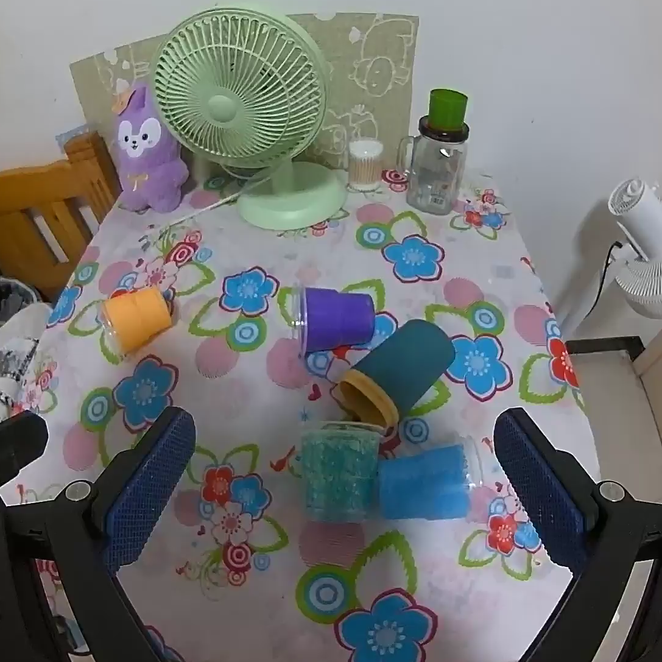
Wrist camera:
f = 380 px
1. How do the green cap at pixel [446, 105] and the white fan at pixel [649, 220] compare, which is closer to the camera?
The green cap
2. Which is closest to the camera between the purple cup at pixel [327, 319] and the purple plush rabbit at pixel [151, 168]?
The purple cup
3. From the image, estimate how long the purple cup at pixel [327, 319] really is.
83 millimetres
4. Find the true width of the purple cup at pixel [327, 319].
59 millimetres
